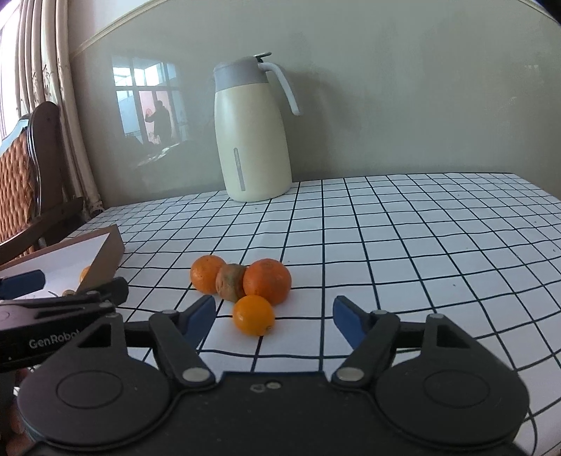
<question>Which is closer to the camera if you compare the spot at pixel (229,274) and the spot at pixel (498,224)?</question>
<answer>spot at pixel (229,274)</answer>
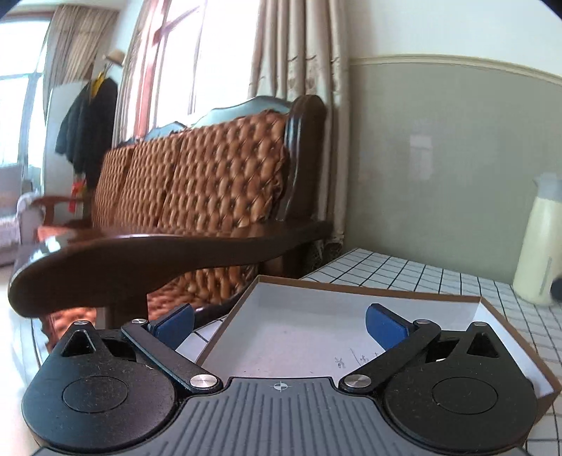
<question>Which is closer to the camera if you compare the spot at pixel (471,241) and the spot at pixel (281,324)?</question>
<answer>spot at pixel (281,324)</answer>
